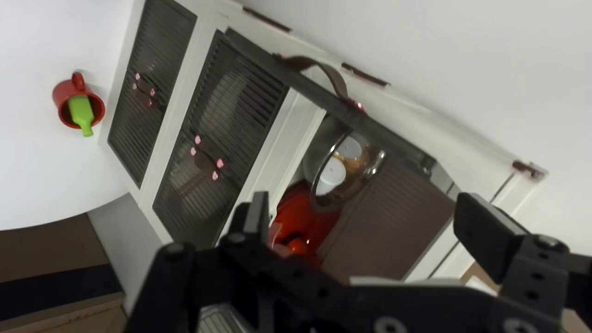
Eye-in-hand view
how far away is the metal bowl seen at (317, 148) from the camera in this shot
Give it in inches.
18.5 in.
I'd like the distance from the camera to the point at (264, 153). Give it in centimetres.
50.9 cm.
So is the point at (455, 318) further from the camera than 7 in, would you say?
No.
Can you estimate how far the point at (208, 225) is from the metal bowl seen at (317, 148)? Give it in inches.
11.8 in.
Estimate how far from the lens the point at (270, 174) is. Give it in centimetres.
50.5 cm.
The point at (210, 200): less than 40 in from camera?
Yes.
